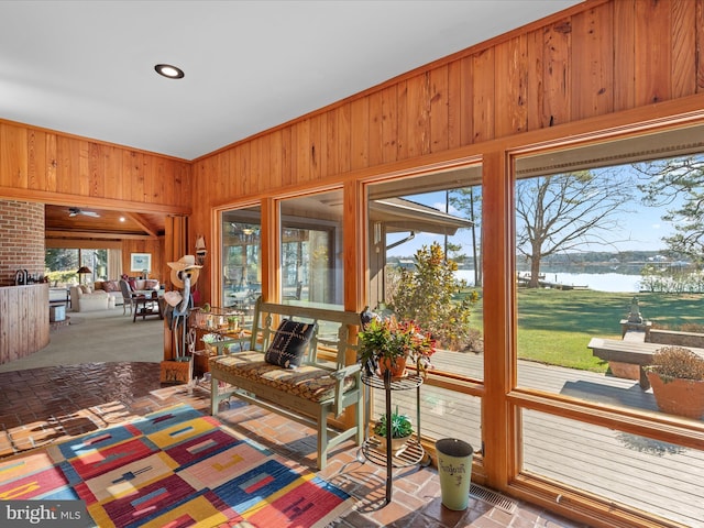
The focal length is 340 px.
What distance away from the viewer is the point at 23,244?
596cm

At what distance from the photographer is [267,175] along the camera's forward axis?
144 inches

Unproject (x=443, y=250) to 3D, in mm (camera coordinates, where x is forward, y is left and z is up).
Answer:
(2600, -695, 104)

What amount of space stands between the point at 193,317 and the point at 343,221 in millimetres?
2619

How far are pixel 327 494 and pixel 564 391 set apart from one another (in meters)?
1.59

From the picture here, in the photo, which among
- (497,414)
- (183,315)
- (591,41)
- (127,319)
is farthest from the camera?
(127,319)

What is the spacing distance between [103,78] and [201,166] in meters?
2.00

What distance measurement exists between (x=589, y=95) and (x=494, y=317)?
4.40 ft

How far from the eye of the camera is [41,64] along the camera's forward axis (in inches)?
92.7

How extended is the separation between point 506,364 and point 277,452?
1.80 m

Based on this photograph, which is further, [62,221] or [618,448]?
[62,221]

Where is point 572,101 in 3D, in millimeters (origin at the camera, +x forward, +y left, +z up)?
(1889, -1212, 891)

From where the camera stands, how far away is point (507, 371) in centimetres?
216

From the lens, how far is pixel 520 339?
7.23ft

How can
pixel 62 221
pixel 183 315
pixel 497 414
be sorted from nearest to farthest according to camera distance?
1. pixel 497 414
2. pixel 183 315
3. pixel 62 221

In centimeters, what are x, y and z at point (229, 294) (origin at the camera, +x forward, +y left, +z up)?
(447, 159, -39)

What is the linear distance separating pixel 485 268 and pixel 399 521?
1.56 metres

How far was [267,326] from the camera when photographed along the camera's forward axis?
350 cm

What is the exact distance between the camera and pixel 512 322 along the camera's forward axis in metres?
2.18

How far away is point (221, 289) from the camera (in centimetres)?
452

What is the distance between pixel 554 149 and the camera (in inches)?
81.1

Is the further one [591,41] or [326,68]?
[326,68]

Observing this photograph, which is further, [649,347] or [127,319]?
[127,319]
